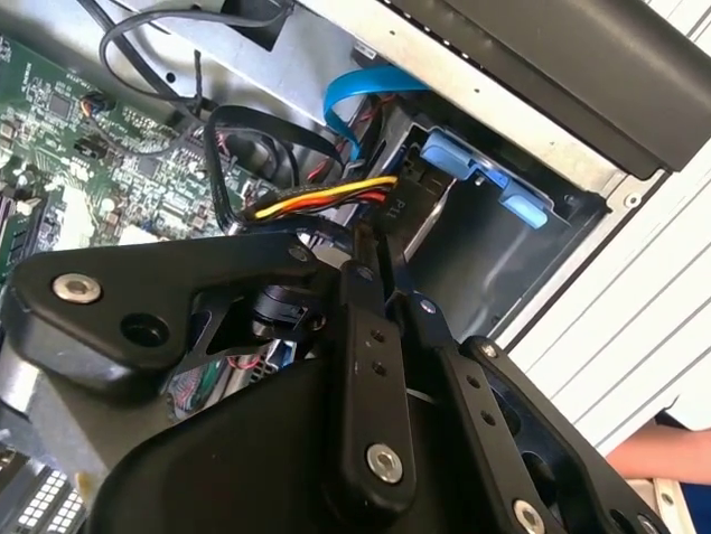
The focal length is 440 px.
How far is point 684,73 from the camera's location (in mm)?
124

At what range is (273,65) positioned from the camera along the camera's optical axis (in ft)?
0.593

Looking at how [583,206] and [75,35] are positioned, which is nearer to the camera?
[583,206]

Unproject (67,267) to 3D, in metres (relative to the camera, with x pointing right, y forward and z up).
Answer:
(-0.047, 0.072, 0.000)

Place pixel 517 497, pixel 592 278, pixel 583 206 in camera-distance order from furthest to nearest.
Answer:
pixel 592 278, pixel 583 206, pixel 517 497

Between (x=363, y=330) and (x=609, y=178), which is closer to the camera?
(x=363, y=330)

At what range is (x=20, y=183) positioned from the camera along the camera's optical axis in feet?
0.913

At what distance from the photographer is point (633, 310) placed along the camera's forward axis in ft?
1.152

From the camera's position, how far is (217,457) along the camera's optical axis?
0.201 feet

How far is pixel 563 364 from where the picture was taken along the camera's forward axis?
1.226ft

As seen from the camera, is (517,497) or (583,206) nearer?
(517,497)

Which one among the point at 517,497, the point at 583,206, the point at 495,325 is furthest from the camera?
the point at 495,325

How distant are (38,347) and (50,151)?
0.886ft

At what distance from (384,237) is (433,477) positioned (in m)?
0.093

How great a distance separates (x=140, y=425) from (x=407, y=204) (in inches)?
4.56

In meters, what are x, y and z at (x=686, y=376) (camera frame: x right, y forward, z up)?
(0.289, 0.383, -0.096)

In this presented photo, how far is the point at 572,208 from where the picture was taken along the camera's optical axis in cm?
15.0

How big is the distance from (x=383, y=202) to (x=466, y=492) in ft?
0.348

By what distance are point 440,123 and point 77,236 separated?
0.270 m

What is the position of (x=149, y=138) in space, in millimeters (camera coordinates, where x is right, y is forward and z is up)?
(-127, 272, 80)

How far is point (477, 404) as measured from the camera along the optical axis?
84 mm

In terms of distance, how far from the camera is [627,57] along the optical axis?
121mm
